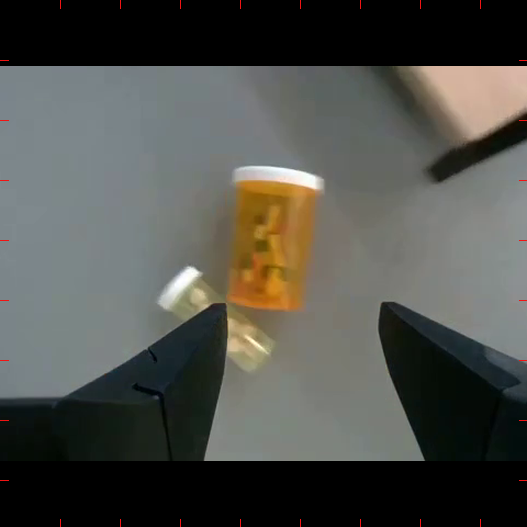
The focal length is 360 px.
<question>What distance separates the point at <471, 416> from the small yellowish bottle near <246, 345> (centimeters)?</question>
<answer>Approximately 14.6 cm.</answer>
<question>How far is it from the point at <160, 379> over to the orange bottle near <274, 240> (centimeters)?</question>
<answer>About 12.7 cm.</answer>
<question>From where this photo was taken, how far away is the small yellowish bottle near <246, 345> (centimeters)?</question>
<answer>The small yellowish bottle near <246, 345> sits about 20.1 cm away.</answer>
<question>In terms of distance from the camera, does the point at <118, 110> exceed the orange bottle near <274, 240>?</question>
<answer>yes</answer>
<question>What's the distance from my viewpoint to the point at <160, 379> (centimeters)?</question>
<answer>About 6.5 cm.</answer>
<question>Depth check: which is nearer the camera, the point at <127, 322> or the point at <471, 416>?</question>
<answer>The point at <471, 416> is the nearer one.</answer>
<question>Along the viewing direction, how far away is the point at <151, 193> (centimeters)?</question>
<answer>About 21.2 cm from the camera.</answer>
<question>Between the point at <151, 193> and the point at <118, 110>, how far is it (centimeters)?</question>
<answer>I get 5.3 cm.</answer>
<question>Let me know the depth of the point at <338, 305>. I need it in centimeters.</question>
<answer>Looks like 21.0 cm.</answer>
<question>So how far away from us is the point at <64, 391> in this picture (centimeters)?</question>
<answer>Roughly 20.9 cm.</answer>
